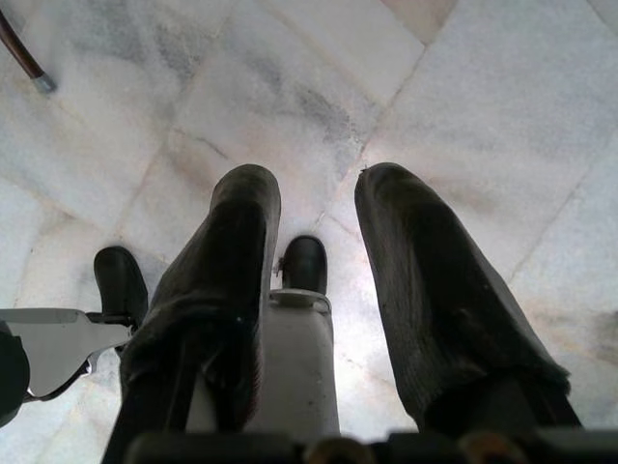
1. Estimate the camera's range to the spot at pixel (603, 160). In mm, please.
622
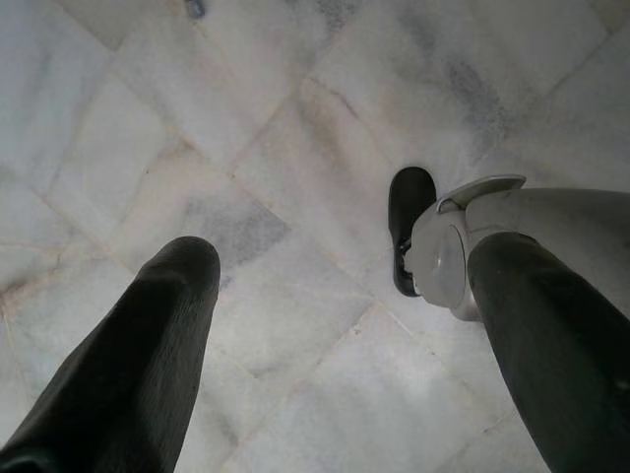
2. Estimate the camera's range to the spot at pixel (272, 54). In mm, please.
595
